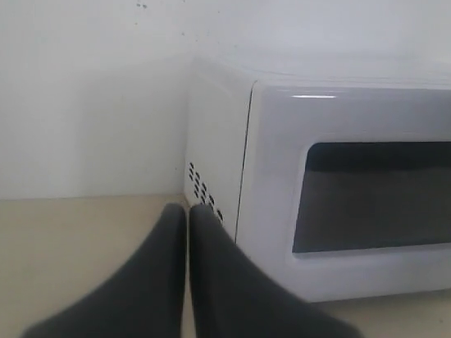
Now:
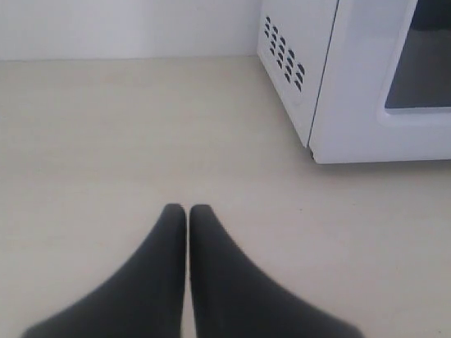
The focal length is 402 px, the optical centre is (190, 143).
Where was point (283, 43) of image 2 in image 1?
[204, 189]
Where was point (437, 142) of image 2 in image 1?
[340, 282]
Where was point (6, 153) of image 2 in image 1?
out of view
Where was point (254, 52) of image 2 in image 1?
[180, 191]
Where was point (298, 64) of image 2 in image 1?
[217, 210]
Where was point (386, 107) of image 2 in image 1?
[293, 251]
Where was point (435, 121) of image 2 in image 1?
[335, 263]
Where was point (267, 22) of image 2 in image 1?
[191, 167]
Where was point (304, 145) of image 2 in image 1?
hidden
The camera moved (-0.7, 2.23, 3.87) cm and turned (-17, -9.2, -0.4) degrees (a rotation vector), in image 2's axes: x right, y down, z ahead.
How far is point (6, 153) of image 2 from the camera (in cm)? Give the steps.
Same point in image 1: out of view, so can't triangulate
Estimated depth: about 45.0 cm
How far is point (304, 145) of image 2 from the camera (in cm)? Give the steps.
Same point in image 1: hidden, so can't triangulate
Estimated depth: about 43.9 cm
